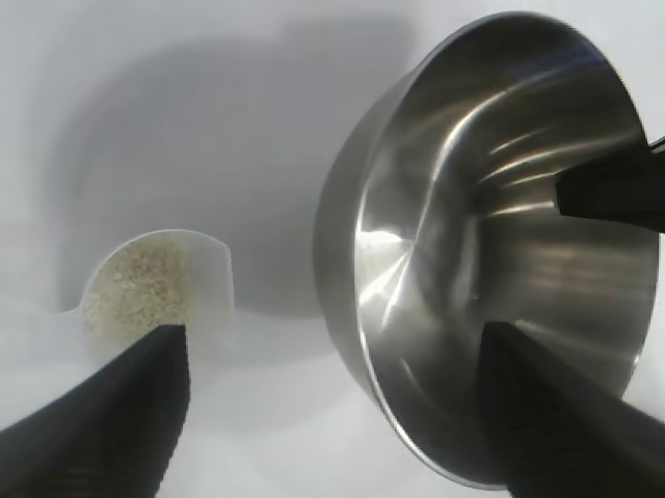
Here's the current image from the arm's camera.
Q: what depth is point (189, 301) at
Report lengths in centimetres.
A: about 31.5 cm
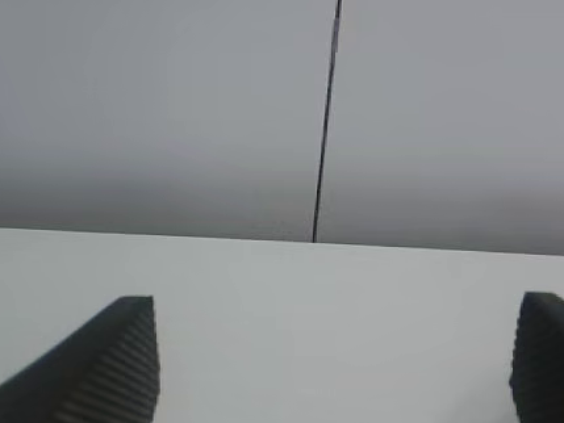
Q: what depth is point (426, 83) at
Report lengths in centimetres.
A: about 60.4 cm
